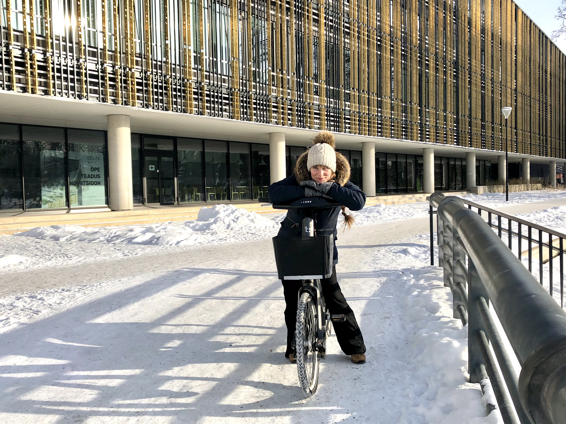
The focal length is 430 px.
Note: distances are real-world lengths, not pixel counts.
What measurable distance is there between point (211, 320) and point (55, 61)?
1359cm

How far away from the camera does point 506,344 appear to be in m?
2.99

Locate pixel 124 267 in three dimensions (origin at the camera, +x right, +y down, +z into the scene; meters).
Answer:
(-2.95, 1.03, 7.91)

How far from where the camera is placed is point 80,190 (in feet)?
64.3

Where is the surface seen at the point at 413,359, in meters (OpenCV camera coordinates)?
(1.10, 1.25, 3.61)

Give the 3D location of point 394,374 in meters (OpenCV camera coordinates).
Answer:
(0.88, 1.29, 3.36)

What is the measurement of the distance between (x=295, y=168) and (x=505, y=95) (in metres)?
45.1

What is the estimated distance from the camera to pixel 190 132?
73.9 feet

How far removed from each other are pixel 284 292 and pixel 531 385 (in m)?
3.05

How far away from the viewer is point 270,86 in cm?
2120

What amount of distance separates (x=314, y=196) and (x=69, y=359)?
2.66 m

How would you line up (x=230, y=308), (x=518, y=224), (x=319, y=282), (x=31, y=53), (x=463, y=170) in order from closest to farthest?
(x=319, y=282) < (x=518, y=224) < (x=230, y=308) < (x=31, y=53) < (x=463, y=170)

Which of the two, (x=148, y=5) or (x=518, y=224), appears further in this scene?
(x=148, y=5)

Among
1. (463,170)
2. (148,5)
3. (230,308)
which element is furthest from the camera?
(463,170)

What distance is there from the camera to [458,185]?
43.4 meters

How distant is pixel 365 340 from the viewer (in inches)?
163

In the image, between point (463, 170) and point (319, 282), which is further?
point (463, 170)

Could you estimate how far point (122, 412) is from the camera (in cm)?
288

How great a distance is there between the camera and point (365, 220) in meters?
16.1

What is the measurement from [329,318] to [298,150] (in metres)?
26.1

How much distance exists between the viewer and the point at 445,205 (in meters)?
4.05

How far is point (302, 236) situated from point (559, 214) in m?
16.5

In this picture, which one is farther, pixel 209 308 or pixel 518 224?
pixel 209 308
